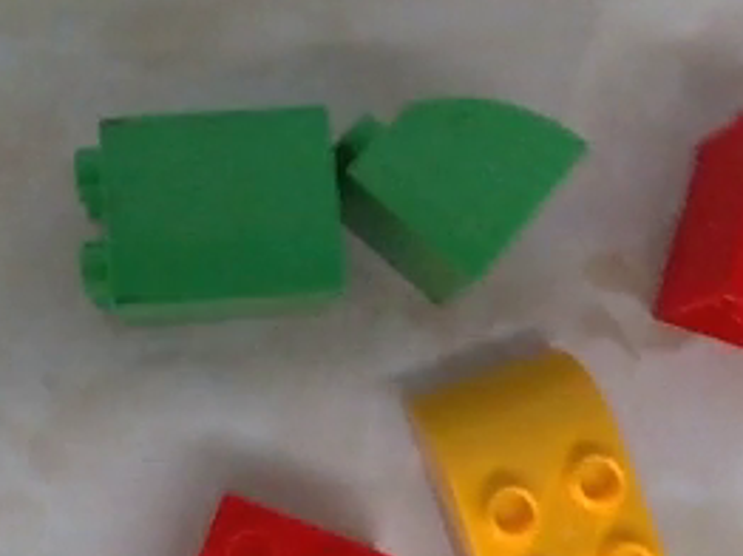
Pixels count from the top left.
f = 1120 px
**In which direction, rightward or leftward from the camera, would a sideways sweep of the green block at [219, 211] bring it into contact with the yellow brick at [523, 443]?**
Rightward

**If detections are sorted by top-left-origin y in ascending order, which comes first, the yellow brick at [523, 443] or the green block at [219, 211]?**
The green block

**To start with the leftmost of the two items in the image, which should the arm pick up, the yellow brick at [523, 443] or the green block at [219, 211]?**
The green block

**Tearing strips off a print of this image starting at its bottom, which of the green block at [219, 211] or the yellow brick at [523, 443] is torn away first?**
The yellow brick

